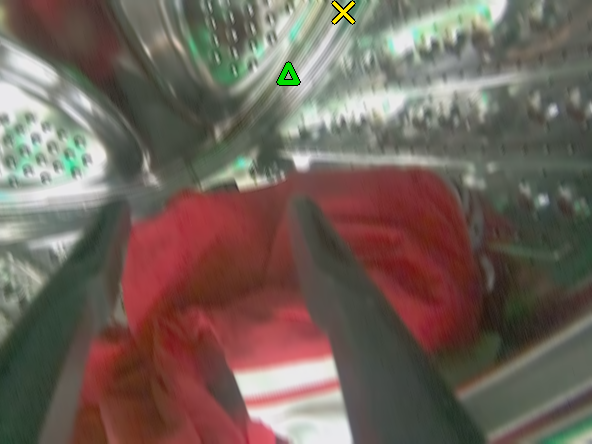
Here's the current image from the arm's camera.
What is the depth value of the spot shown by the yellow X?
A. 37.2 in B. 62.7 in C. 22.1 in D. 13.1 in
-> D
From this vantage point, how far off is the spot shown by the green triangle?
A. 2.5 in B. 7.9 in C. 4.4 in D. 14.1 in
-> D
